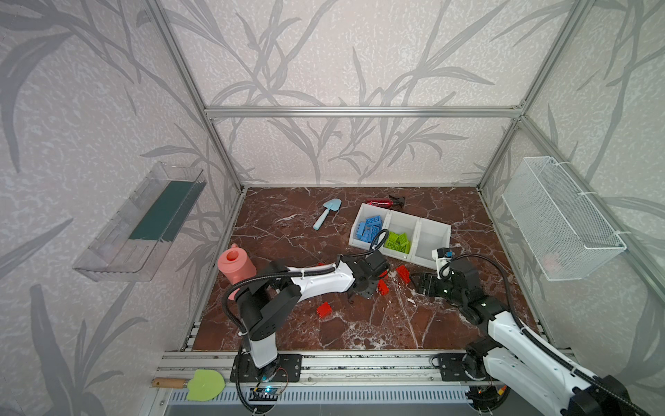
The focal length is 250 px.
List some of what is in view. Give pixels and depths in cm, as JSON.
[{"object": "blue lego diagonal", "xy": [360, 228], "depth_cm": 104.2}, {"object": "blue lego horizontal", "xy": [377, 220], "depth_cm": 104.3}, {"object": "red lego diagonal", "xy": [403, 271], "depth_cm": 92.8}, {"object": "red lego", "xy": [324, 310], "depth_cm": 84.0}, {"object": "aluminium front rail", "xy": [335, 367], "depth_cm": 76.4}, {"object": "white wire basket", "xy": [551, 234], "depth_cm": 81.5}]
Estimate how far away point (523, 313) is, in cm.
85.6
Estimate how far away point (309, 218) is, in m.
1.11
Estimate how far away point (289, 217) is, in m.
1.12
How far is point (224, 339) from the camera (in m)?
0.80
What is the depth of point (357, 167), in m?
1.20
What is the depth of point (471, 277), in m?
0.63
